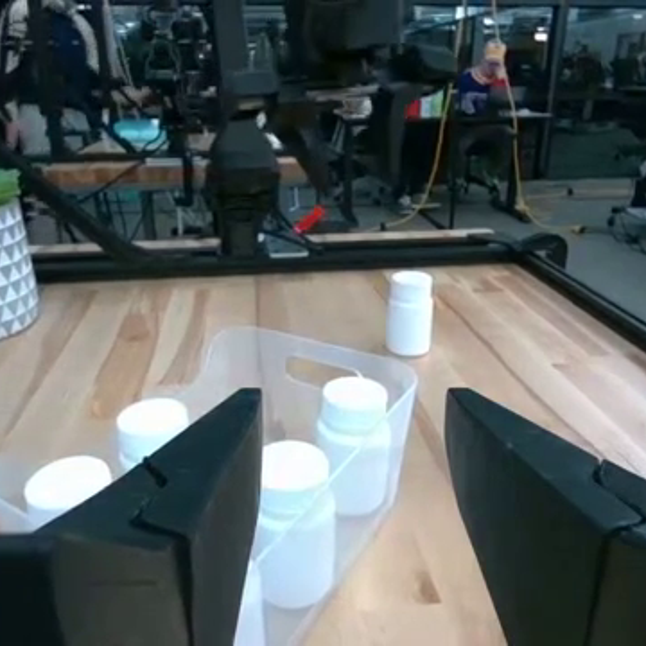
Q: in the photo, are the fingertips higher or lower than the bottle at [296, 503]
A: Higher
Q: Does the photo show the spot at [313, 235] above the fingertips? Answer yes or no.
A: Yes
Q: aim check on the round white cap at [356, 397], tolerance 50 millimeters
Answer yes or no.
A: No
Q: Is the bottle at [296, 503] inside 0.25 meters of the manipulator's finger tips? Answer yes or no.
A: Yes
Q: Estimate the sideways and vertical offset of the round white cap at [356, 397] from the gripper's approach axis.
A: Right 13 millimeters, down 93 millimeters
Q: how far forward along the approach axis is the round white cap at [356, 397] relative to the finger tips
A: Around 187 millimeters
